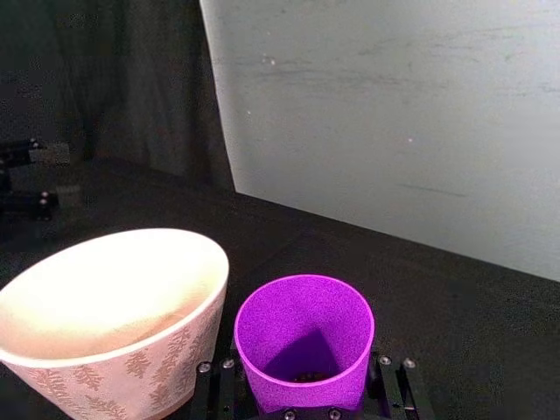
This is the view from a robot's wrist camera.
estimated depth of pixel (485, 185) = 0.59 m
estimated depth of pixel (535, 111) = 0.51 m
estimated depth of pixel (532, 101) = 0.51 m
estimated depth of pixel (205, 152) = 0.86 m
